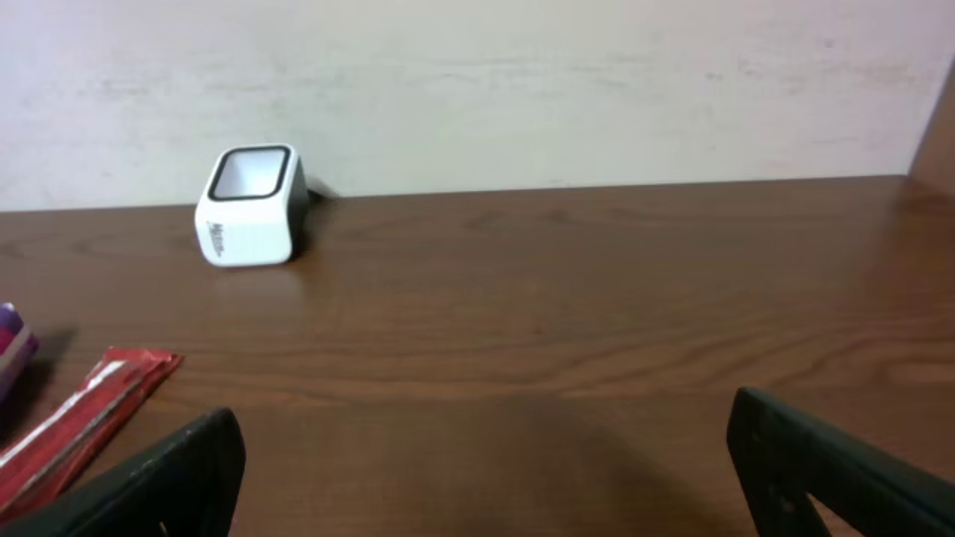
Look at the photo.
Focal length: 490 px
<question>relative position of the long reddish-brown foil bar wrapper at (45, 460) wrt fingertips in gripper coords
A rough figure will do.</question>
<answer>Left: 24 cm, then down: 14 cm, then forward: 12 cm.</answer>
